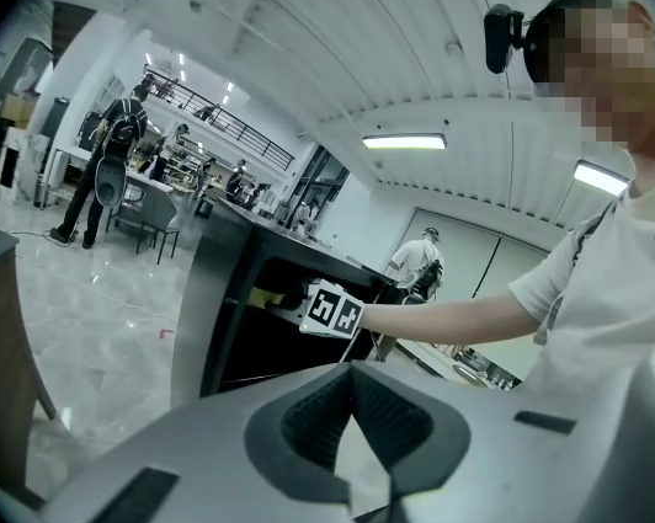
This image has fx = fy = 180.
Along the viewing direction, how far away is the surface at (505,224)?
2.25 meters
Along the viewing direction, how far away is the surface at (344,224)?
4.69 meters
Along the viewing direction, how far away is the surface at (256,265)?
0.25 meters
